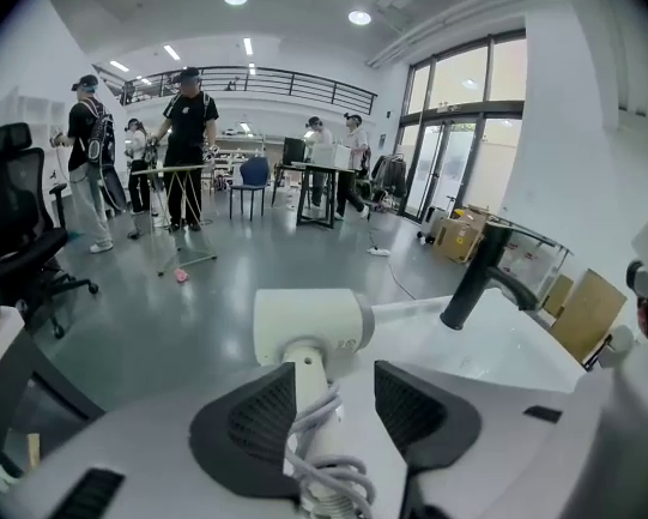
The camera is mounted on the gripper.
Operator: how about the point at (386, 317), is it farther than 2 feet from the camera
Robot: no
Operator: Give me the depth of the point at (404, 175). Use feet. No need to be exact. Leave out the unit.
Robot: 13
Operator: Say how far the point at (381, 180) is from the point at (444, 139). Use feet. No need to be exact. Leave out the unit.
Robot: 5
Operator: what depth is the point at (370, 296) at
Use feet. No need to be exact. Leave out the unit.
Robot: 4
